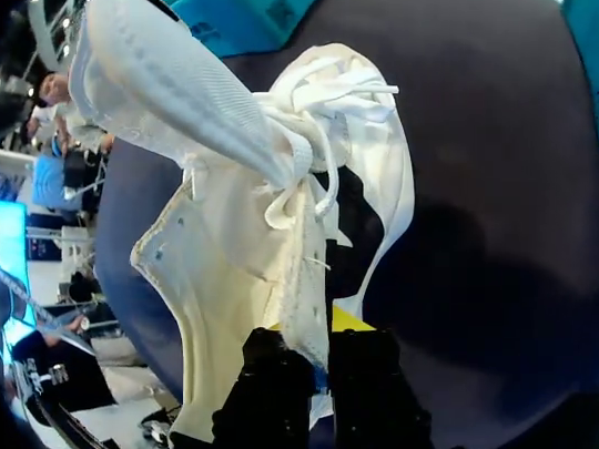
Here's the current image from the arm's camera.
Looking through the camera, the spot at pixel column 391, row 80 is about 0.18m away.
Taking depth into account, the spot at pixel column 449, row 252 and the spot at pixel column 511, row 214 are 0.07m apart.
The distance separating the spot at pixel column 444, row 379 and the spot at pixel column 457, row 385 is roughly 0.02m.
